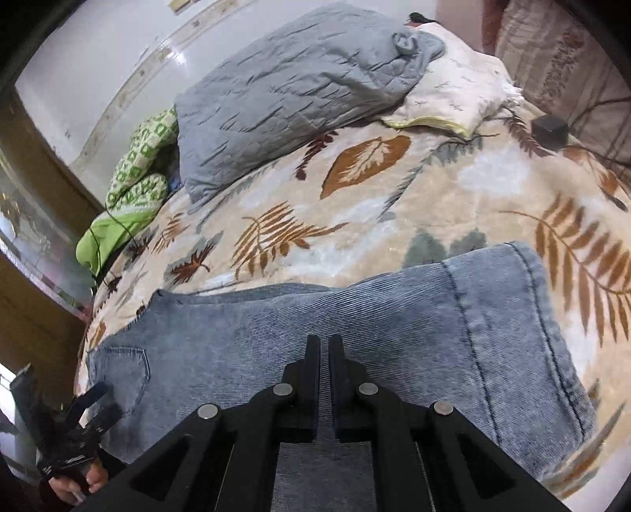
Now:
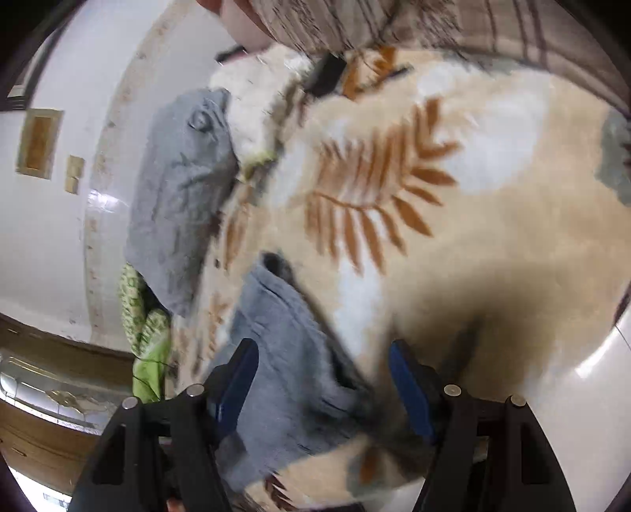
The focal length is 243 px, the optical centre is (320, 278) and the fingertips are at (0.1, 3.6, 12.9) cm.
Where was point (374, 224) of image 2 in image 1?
[602, 303]
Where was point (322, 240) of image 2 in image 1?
[556, 277]
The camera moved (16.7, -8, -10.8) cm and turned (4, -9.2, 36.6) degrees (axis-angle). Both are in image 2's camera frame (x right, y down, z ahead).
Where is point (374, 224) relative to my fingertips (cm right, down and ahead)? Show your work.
Match in image 1: (602, 303)
Lens distortion: too large to triangulate
Estimated depth: about 16.2 cm
Right of the camera: about 3.8 cm
Down from the camera: about -3.7 cm
From the fingertips = (right, down, depth) - fingertips = (3.8, -3.7, 16.2) - (0.1, 3.6, 12.9) = (3.7, -7.3, 3.3) cm
Is that point where the fingertips would close? no
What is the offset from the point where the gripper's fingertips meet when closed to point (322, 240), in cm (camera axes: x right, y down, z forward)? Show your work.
Match in image 1: (556, 277)
Lens distortion: too large to triangulate
Estimated depth: about 20.6 cm
Right of the camera = (x - centre x) * depth / focal length = (322 - 320) * 20.6 / 243 = 0.2 cm
Down from the camera = (y - centre y) * depth / focal length = (240 - 278) * 20.6 / 243 = -3.2 cm
From the fingertips = (right, down, depth) - fingertips = (0.2, -3.2, 20.6) - (0.1, 3.6, 12.9) = (0.1, -6.8, 7.7) cm
Is that point where the fingertips would close? no
